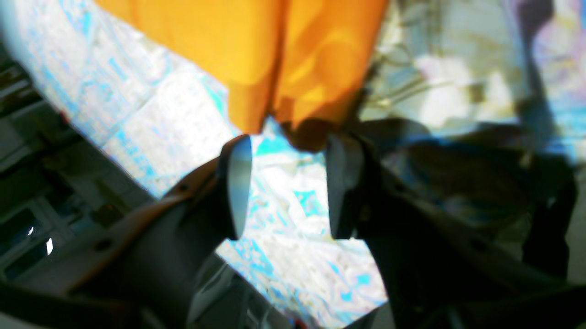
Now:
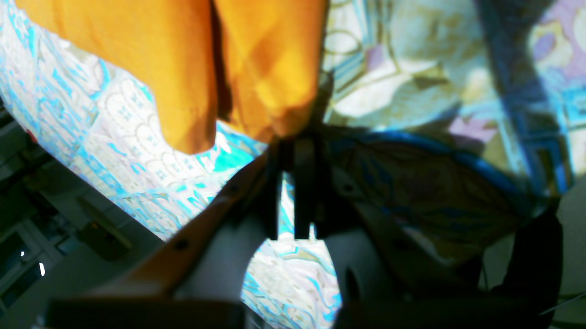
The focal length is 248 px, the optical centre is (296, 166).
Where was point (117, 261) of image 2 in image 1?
hidden
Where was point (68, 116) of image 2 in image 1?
[115, 101]
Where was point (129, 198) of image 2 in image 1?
[158, 180]
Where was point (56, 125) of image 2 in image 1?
[99, 108]
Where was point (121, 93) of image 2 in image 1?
[179, 83]
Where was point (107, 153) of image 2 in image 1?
[147, 136]
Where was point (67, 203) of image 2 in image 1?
[83, 184]
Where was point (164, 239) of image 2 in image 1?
hidden
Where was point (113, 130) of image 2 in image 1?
[160, 114]
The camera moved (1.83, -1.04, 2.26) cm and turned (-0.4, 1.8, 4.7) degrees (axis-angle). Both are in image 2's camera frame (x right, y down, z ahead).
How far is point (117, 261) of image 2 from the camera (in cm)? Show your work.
Same point in image 1: hidden, so can't triangulate
Depth by eye: about 176.9 cm
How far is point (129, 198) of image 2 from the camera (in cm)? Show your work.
Same point in image 1: (158, 180)
Lens distortion: small
Corrected for the turn = (158, 180) rotated by (0.4, -1.8, -4.7) degrees = (149, 190)
Shift in x = 149 - 129 = 20 px
Pixels from centre = 149 - 296 = -147 px
Depth = (focal length * move right - pixels from centre * move ahead) / shift = (248 * 1.83 - (-147) * 2.26) / 20 = (453.84 - (-332.22)) / 20 = 786.06 / 20 = 39.3 cm
